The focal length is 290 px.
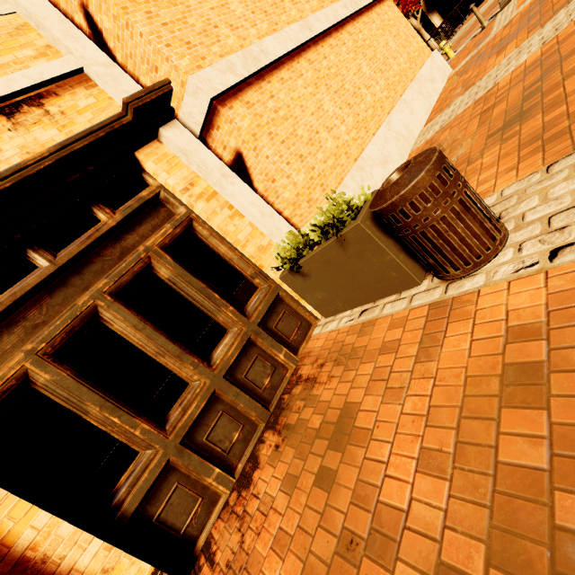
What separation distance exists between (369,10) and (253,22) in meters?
4.96

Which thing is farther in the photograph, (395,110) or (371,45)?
(371,45)

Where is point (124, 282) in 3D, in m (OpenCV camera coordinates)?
(-1.72, -0.05, 3.03)

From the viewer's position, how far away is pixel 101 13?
4.03 m

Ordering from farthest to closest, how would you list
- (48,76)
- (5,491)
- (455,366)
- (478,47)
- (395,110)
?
(478,47), (395,110), (48,76), (5,491), (455,366)

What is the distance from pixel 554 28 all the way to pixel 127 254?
23.3ft

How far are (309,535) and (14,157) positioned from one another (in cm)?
401

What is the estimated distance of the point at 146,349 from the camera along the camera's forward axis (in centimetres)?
300

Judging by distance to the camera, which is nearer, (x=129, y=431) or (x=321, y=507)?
(x=321, y=507)

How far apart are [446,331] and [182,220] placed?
3044mm

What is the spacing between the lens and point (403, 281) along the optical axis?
2.63m

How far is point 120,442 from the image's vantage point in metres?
2.71

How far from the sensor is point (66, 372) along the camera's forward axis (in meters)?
2.58

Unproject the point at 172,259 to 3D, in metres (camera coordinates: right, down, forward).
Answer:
(-1.33, -0.33, 3.31)

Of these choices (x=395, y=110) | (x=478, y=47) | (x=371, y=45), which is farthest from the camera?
(x=478, y=47)

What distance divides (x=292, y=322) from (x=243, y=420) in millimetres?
1355

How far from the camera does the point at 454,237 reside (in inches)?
80.1

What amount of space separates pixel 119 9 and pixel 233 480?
6.05 m

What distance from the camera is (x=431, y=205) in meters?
1.96

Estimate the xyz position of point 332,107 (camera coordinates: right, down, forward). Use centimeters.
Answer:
(90, -357, 569)

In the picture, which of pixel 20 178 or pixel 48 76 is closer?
pixel 20 178

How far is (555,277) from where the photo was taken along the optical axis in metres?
1.69

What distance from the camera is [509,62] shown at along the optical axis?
511 centimetres
